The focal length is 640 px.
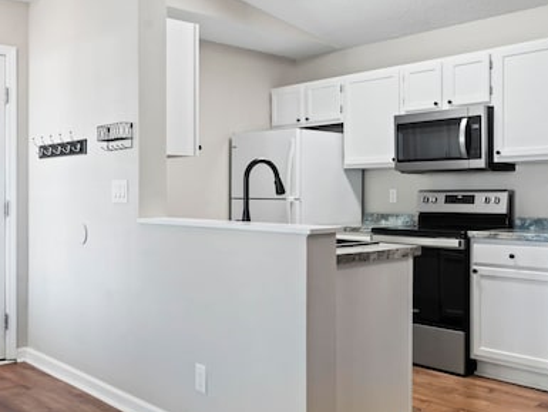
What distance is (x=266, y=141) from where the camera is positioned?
499 cm

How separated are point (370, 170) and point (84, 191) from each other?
231 centimetres

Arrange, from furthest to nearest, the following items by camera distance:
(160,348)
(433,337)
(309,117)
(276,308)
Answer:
1. (309,117)
2. (433,337)
3. (160,348)
4. (276,308)

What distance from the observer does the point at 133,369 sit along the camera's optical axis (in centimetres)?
328

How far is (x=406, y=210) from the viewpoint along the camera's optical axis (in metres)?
4.84

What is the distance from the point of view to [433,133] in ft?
13.9

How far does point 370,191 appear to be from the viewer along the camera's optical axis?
16.8 ft

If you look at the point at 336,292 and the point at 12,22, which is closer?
the point at 336,292

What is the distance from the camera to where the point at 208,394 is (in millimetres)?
2749

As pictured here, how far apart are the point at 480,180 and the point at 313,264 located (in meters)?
2.44

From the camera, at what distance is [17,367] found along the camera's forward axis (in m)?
4.24

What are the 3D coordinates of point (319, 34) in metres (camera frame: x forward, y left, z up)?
(5.02, -0.36, 1.33)

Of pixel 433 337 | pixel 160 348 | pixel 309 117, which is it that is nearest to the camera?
pixel 160 348

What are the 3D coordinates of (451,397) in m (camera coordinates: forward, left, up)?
(3.43, -0.97, -1.04)

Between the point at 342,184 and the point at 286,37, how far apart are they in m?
1.21

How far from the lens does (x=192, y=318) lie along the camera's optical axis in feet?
9.36

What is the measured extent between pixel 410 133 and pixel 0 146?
273 cm

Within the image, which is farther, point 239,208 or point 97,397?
point 239,208

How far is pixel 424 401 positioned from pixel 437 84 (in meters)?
2.10

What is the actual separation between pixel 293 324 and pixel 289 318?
29 mm

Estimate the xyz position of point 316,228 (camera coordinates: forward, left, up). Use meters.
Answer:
(2.27, -0.15, -0.08)

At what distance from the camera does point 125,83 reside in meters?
3.37

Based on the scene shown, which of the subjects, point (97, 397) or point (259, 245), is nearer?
point (259, 245)
